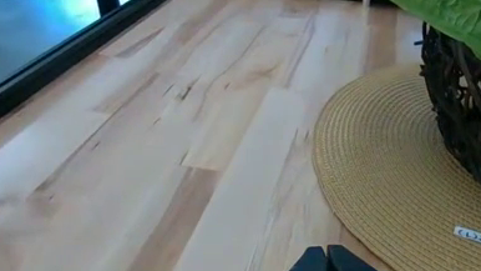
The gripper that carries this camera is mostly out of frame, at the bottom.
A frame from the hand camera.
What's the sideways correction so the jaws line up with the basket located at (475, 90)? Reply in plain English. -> In the left-right direction, the basket located at (475, 90) is displaced from the claw by 110 millimeters to the right.
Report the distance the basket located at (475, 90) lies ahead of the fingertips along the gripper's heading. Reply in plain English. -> The along-axis distance from the fingertips to the basket located at (475, 90) works out to 167 millimeters.
